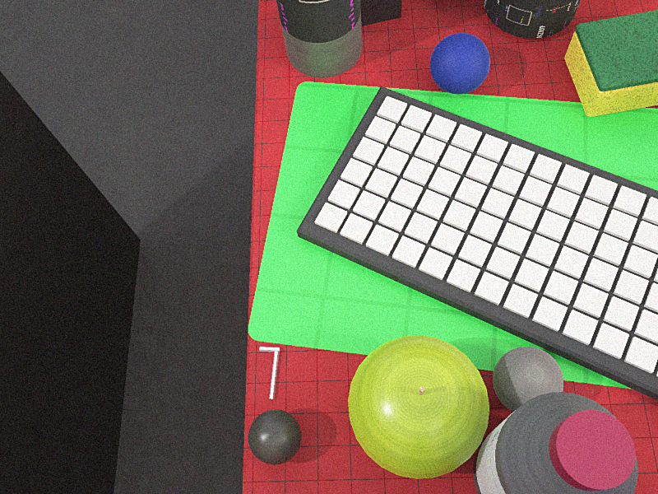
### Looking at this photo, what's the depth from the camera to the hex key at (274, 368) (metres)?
0.417

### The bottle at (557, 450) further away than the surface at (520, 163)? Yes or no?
no

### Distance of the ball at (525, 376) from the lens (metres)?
0.367

